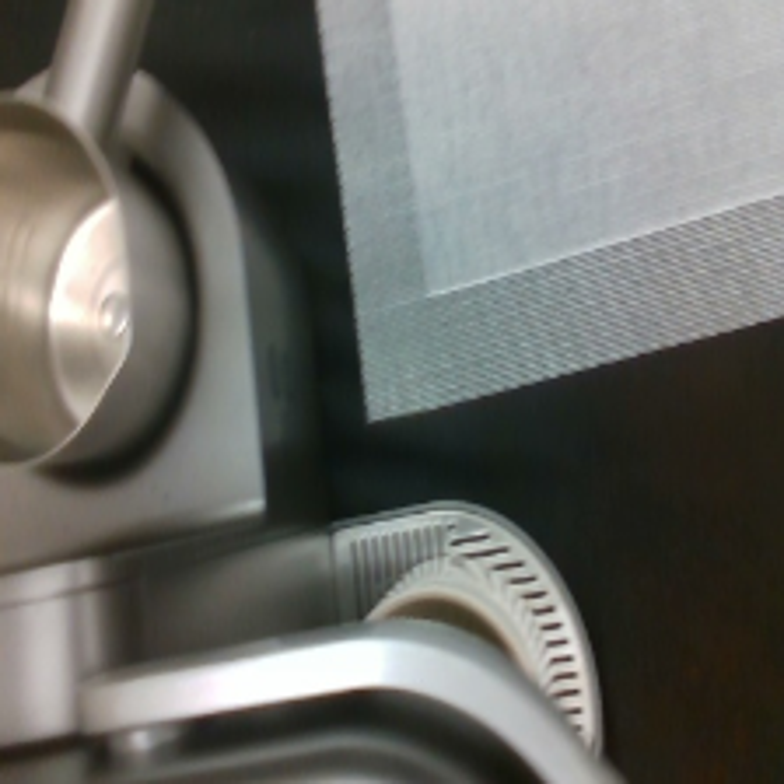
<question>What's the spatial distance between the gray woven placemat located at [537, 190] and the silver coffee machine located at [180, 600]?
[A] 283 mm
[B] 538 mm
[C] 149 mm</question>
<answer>A</answer>
